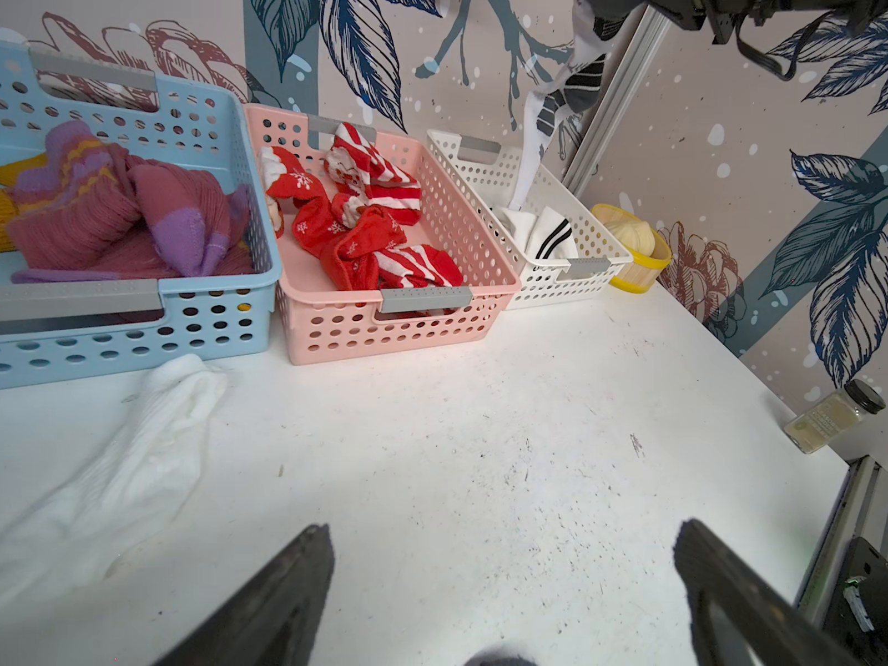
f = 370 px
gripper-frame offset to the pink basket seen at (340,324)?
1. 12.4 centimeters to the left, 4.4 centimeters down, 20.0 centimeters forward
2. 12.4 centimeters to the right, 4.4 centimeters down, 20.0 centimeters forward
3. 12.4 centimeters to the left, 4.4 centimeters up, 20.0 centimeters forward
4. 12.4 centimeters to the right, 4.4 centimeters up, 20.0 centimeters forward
1. 12.4 centimeters to the left, 4.4 centimeters down, 20.0 centimeters forward
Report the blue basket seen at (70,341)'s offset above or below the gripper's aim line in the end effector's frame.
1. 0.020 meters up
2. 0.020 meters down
2. 0.020 meters down
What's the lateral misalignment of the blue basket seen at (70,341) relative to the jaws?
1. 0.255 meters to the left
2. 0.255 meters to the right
1. 0.255 meters to the left
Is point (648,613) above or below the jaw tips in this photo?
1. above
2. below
2. below
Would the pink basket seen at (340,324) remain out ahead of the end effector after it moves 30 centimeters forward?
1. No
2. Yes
1. No
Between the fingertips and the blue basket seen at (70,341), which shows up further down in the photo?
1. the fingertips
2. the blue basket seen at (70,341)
1. the fingertips
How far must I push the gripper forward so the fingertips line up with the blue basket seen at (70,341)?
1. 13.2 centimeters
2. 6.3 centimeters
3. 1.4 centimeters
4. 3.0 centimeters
1. 13.2 centimeters
